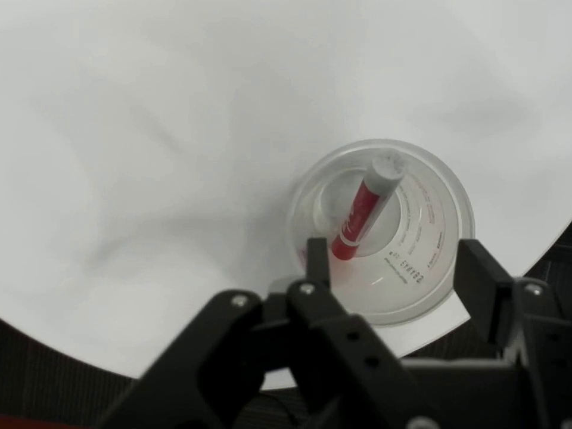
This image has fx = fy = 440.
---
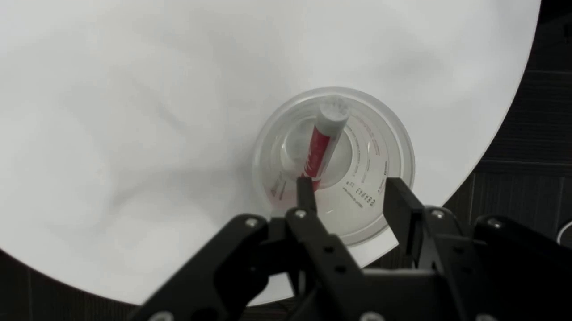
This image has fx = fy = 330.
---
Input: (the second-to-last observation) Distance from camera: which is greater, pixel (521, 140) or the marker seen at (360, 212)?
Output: pixel (521, 140)
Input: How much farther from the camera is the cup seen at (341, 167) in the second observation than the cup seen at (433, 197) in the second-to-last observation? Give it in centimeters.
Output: 4.8
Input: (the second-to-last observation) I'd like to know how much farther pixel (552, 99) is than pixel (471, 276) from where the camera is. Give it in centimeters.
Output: 15.8
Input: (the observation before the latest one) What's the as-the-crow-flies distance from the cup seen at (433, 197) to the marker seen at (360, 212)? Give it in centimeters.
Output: 4.2
